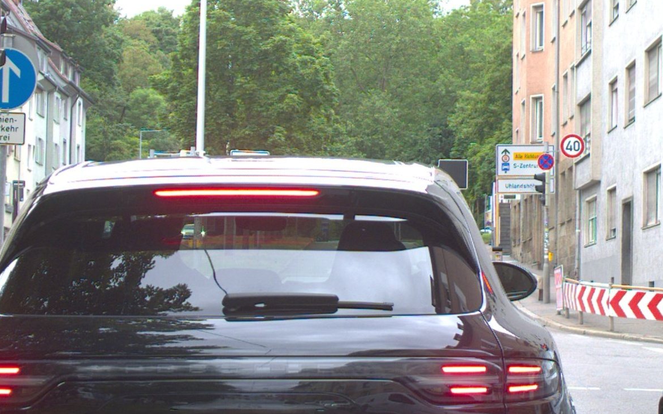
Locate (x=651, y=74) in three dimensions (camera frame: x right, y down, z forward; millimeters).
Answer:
(7473, -3082, 45250)

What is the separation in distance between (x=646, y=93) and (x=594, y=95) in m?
7.96

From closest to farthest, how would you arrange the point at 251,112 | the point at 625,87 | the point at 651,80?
the point at 651,80, the point at 625,87, the point at 251,112

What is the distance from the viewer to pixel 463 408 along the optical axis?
4975mm

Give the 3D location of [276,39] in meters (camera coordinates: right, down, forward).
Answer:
(-1.75, -5.28, 61.63)

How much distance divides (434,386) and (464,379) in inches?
3.4

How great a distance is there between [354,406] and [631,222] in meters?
44.5

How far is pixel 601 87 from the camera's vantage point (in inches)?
2052

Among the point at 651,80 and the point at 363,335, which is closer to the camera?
the point at 363,335

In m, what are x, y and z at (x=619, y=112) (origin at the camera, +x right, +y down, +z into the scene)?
(7.45, -2.42, 50.11)

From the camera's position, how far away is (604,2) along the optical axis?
52.8 meters

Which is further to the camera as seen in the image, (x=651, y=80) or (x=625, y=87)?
(x=625, y=87)

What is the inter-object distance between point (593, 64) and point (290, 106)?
11.2m

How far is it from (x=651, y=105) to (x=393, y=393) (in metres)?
39.9

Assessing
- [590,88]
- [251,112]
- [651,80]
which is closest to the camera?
[651,80]

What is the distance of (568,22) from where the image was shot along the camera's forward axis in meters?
62.8

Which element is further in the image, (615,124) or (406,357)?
(615,124)

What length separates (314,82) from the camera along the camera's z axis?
202 ft

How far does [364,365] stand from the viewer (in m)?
4.88

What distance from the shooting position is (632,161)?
4752 cm

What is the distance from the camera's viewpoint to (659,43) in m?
43.4

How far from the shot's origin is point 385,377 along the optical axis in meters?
4.92

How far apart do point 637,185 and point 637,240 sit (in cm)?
131
